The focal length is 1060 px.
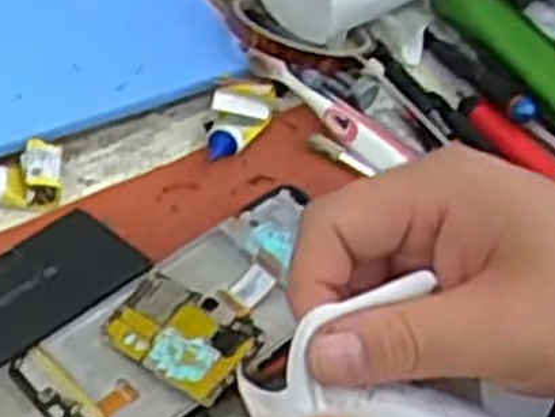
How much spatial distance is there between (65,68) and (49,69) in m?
0.021

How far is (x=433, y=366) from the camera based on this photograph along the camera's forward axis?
12.85 inches

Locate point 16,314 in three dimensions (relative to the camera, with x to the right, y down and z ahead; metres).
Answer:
(-0.118, 0.048, 0.473)

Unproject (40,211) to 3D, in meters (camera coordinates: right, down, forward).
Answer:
(-0.126, 0.001, 0.558)

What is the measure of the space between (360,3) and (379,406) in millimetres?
347

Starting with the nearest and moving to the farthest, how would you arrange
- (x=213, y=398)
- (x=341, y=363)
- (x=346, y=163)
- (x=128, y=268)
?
(x=341, y=363) → (x=213, y=398) → (x=128, y=268) → (x=346, y=163)

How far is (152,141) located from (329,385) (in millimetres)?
299

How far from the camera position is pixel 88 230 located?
0.514 meters

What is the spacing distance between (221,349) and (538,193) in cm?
16.9

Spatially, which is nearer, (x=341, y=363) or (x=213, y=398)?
(x=341, y=363)

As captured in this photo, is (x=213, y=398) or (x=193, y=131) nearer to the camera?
(x=213, y=398)

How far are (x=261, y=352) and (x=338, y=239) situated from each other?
0.137 meters

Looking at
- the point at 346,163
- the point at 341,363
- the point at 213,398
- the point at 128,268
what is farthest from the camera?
the point at 346,163

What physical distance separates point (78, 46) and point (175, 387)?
39.4 centimetres

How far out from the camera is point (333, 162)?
579 millimetres

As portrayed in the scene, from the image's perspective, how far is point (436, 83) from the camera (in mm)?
625

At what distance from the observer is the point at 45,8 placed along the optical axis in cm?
77.8

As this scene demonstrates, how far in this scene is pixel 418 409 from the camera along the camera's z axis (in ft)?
1.087

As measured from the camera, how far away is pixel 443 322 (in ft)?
1.067

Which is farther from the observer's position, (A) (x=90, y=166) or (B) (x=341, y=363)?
(A) (x=90, y=166)

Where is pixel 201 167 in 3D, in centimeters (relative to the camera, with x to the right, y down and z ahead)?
(-4.1, -2.2, 57.3)

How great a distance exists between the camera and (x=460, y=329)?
0.322m

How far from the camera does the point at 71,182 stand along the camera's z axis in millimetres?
575
